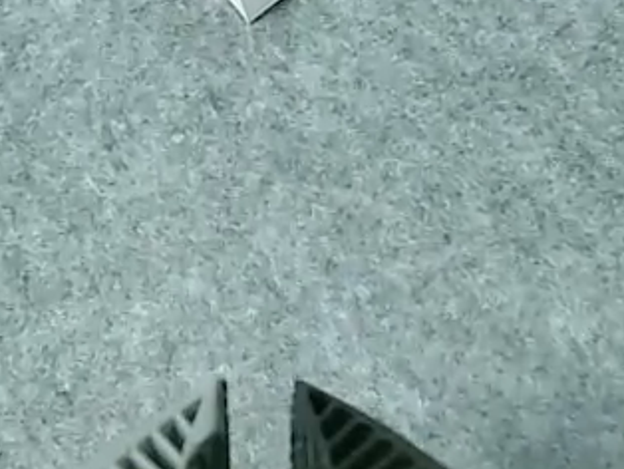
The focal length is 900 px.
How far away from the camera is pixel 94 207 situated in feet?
0.809

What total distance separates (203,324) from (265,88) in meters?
0.068

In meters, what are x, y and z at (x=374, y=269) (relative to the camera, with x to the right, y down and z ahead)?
(0.016, 0.009, 0.233)

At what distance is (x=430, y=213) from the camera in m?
0.235

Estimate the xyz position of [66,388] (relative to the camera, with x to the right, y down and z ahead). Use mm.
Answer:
(-65, 41, 234)

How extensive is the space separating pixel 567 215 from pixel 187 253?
100 mm

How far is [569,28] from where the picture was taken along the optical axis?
244 mm

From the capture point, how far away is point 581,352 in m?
0.221

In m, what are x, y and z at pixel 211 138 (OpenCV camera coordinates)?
(-0.028, -0.027, 0.248)

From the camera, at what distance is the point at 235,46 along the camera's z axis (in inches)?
10.02

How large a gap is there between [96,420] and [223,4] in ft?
0.397

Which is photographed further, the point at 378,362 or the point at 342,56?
the point at 342,56

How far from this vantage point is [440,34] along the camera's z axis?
248 mm

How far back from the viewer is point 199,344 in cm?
23.3

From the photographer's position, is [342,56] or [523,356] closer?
[523,356]

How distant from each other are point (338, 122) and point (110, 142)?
0.064m

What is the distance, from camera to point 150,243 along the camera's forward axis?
0.242 m

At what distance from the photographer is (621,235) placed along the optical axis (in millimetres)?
228

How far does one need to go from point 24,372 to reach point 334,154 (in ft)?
0.332

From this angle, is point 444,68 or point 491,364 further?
point 444,68
